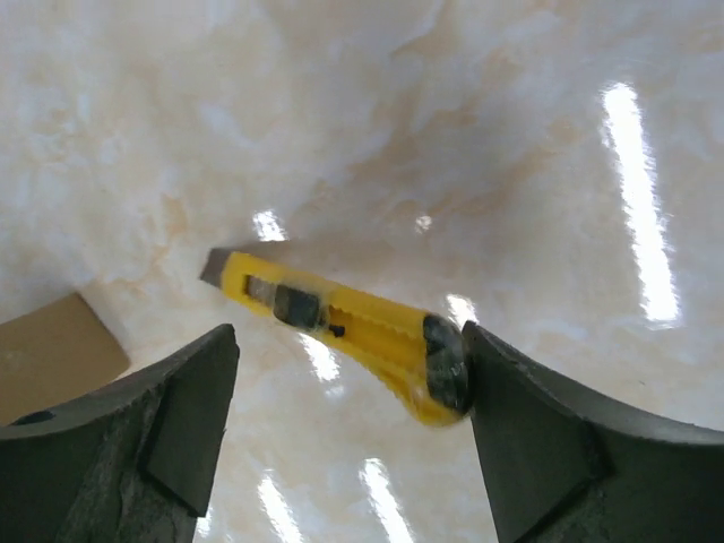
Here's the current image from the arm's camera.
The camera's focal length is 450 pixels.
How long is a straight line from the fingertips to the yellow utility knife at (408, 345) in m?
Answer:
0.029
